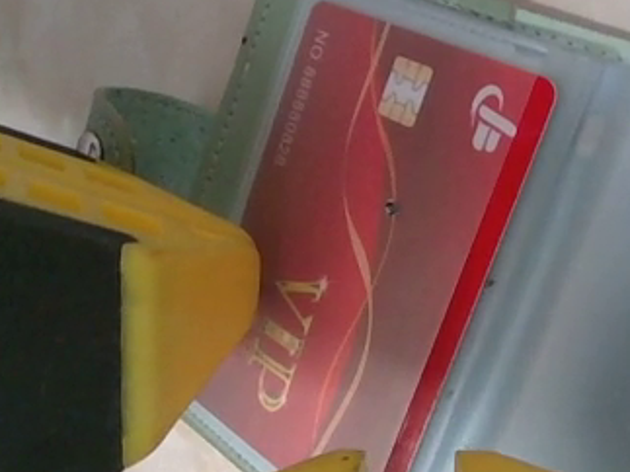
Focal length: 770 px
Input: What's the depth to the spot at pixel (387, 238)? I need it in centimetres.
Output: 13.4 centimetres
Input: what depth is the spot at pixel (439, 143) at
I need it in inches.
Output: 5.0 inches
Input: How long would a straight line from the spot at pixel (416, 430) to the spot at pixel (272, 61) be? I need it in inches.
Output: 3.0 inches
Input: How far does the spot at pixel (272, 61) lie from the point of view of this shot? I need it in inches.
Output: 6.1 inches
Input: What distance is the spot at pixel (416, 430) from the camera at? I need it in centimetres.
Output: 13.1 centimetres
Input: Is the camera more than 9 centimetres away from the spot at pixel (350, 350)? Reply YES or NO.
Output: YES
